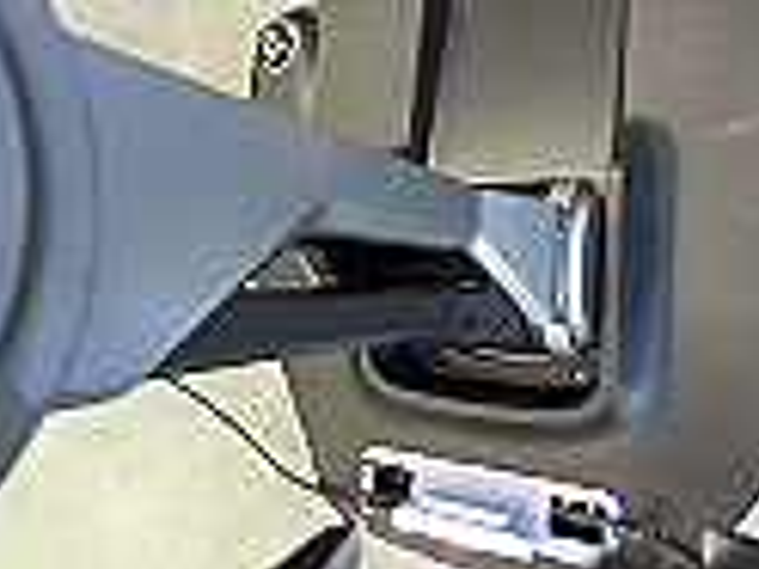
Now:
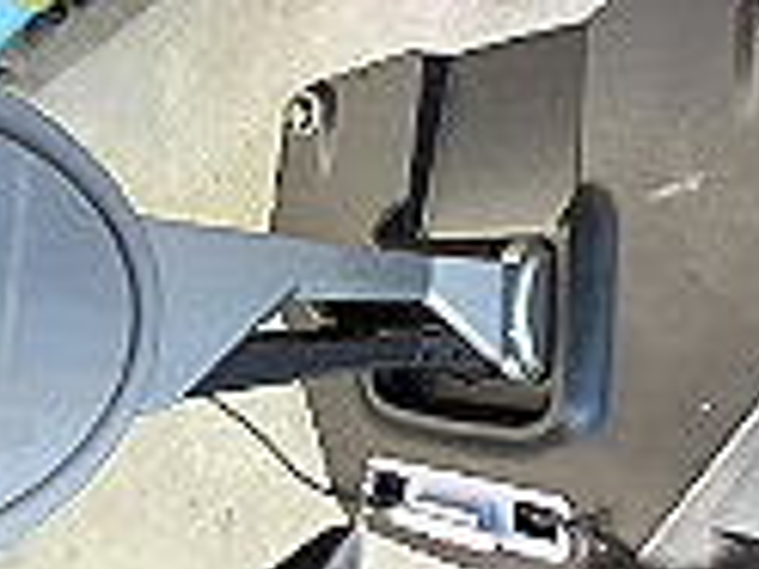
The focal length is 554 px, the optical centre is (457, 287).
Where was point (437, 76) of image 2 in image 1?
[441, 2]
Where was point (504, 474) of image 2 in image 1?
[538, 466]
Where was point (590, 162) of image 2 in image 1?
[634, 96]
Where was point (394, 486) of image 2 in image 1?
[400, 481]
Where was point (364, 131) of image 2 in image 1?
[353, 65]
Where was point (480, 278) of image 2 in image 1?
[533, 221]
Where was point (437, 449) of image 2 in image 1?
[453, 438]
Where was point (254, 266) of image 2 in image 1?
[262, 172]
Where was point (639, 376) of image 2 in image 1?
[706, 348]
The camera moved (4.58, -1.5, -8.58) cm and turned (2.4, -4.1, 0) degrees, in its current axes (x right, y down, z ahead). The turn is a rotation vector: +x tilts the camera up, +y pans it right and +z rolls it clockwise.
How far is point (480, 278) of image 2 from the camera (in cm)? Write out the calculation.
In image 1: (533, 221)
Lens distortion: small
Corrected for the turn = (533, 221) rotated by (-2.4, 4.1, 0) degrees = (573, 244)
Disparity in x = 573 - 480 = 93 px
Pixels from centre = 573 - 457 = 116 px
Depth = (focal length * move right - pixels from centre * move ahead) / disparity = (554 * 4.58 - 116 * (-8.58)) / 93 = (2537.32 - (-995.28)) / 93 = 3532.6 / 93 = 38.0 cm
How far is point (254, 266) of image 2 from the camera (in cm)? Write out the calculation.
In image 1: (262, 172)
Lens distortion: small
Corrected for the turn = (262, 172) rotated by (-2.4, 4.1, 0) degrees = (307, 198)
Disparity in y = 198 - 266 = -68 px
Pixels from centre = 198 - 287 = -89 px
Depth = (focal length * move down - pixels from centre * move ahead) / disparity = (554 * (-1.5) - (-89) * (-8.58)) / (-68) = (-831 - 763.62) / (-68) = -1594.62 / (-68) = 23.5 cm
